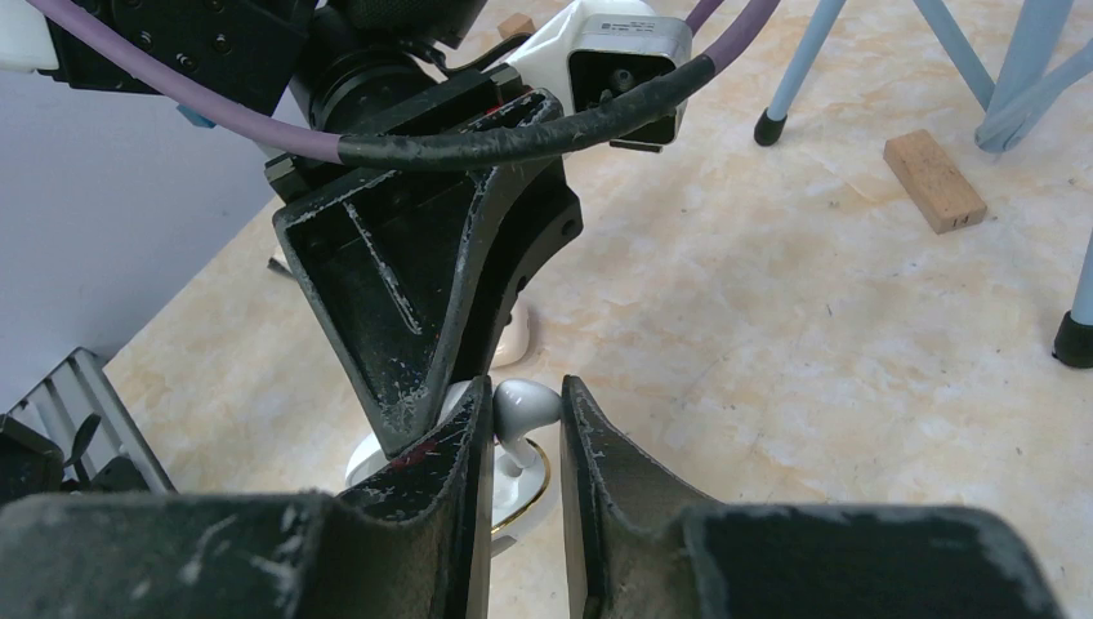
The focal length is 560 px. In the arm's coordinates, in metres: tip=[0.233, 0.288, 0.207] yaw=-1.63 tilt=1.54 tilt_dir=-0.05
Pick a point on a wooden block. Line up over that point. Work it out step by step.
Wooden block: pixel (950, 205)
Spot straight below the gripper: (664, 566)
Gap right in the picture ≈ 0.200 m
Gap up in the picture ≈ 0.177 m
Picture right, in the arm's axes = (cos(yaw), sin(yaw)) = (cos(-1.63), sin(-1.63)) = (-0.059, -0.998)
Picture up, in the arm's axes = (-sin(yaw), cos(yaw)) = (0.998, -0.059)
Move = gap right × picture right + gap up × picture up = 0.200 × (-0.059, -0.998) + 0.177 × (0.998, -0.059) = (0.165, -0.210) m
New position = tip + move = (0.233, 0.288) + (0.165, -0.210) = (0.398, 0.078) m
Length of the move = √(0.165² + (-0.210)²) = 0.267 m
Lined up before the move (within 0.02 m)? 0.267 ≥ 0.02, so no
